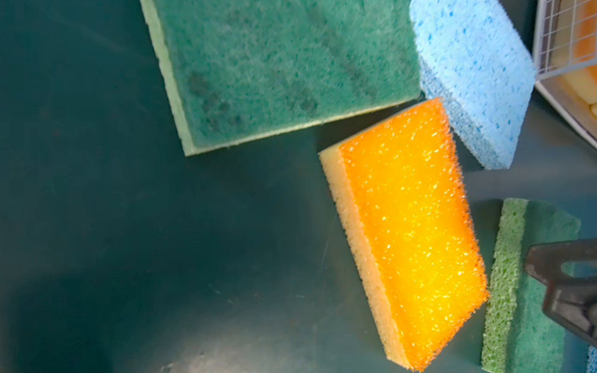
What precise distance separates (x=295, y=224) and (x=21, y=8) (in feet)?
0.367

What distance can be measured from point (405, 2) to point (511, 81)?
0.103 meters

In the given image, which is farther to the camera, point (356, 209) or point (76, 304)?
point (356, 209)

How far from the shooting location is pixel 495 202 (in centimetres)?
21.7

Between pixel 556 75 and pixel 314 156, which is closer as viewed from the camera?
pixel 314 156

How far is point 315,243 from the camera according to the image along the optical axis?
0.139 m

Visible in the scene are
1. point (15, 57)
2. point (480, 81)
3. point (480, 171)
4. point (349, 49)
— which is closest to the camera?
point (15, 57)

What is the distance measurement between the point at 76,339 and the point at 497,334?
23.7 cm

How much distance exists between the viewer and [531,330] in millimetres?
204

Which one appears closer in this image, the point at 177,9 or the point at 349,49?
the point at 177,9

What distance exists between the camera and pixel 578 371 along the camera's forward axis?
0.292 m

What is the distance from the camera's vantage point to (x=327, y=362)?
5.57 inches

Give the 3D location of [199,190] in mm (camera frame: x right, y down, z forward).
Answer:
(-37, 2, 111)

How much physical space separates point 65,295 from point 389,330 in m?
0.134

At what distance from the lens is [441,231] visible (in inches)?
5.97

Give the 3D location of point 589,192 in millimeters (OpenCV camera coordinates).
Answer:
(270, 7, 301)

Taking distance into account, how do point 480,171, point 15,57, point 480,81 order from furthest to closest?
point 480,171, point 480,81, point 15,57

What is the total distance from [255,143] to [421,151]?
7.7cm

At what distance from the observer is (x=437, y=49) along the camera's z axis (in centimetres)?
16.3

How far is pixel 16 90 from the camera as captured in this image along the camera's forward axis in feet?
0.275

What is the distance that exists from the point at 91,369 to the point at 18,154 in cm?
6.7

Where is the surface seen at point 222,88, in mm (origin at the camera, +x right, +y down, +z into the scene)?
(-25, -29, 98)

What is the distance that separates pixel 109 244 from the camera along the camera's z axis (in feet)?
0.313
